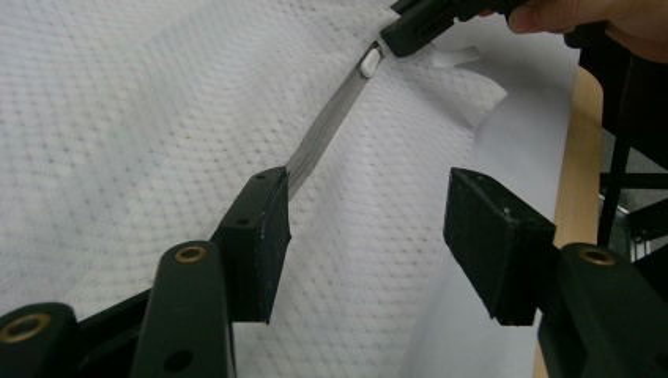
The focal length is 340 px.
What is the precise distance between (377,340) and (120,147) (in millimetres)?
143

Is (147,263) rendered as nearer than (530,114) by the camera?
Yes

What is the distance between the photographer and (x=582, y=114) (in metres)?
0.296

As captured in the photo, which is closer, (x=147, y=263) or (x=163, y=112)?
(x=147, y=263)

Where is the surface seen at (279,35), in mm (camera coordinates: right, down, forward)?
(-34, -96, 213)

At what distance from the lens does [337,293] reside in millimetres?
150

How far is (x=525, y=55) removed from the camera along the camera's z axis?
282mm

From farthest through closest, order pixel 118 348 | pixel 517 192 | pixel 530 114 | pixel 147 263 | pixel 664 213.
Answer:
pixel 664 213 → pixel 530 114 → pixel 517 192 → pixel 147 263 → pixel 118 348

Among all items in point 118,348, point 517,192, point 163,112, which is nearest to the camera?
point 118,348

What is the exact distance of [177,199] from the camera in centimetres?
14.9

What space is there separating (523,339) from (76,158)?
22.3cm

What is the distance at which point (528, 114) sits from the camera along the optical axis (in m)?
0.248

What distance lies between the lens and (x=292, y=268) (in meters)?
0.149

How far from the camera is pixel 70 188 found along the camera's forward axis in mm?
140

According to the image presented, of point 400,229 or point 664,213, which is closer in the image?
point 400,229

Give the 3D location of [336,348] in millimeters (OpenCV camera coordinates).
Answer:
(1, 66, 140)

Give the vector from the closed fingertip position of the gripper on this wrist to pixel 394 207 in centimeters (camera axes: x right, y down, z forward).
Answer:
(2.2, 0.7, 6.7)

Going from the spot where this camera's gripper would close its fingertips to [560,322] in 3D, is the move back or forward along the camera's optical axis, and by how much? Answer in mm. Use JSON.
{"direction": "back", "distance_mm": 44}

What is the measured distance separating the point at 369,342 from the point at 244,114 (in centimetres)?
12.6

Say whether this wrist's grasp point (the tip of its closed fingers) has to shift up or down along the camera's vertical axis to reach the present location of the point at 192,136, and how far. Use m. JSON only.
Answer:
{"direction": "up", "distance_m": 0.028}

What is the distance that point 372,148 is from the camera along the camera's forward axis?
19.1cm

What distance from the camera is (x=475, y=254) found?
3.49 inches

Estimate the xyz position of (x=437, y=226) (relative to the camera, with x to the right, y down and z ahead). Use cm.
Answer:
(5.4, 1.9, 18.1)

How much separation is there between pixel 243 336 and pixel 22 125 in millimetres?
132

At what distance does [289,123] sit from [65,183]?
10.2 centimetres

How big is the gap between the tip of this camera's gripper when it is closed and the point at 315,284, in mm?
57

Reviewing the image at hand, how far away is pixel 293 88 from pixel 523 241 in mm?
153
